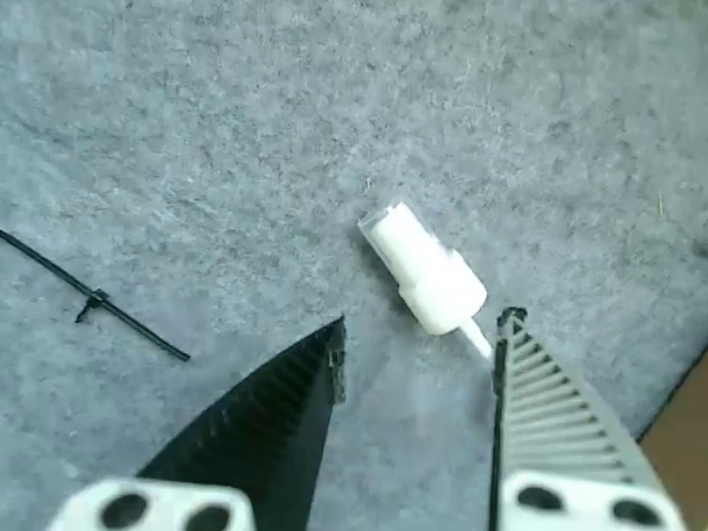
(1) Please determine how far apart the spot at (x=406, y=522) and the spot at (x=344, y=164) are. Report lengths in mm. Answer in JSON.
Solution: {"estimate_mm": 130}
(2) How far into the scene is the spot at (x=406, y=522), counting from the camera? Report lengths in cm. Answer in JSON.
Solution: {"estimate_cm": 19.2}
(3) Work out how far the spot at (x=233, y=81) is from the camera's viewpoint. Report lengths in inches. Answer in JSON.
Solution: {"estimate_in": 6.3}
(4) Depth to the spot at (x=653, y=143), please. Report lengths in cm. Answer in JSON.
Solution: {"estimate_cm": 16.8}
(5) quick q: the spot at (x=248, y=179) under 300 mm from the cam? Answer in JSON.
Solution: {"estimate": true}
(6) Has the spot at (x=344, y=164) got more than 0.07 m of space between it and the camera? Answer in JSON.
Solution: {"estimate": true}
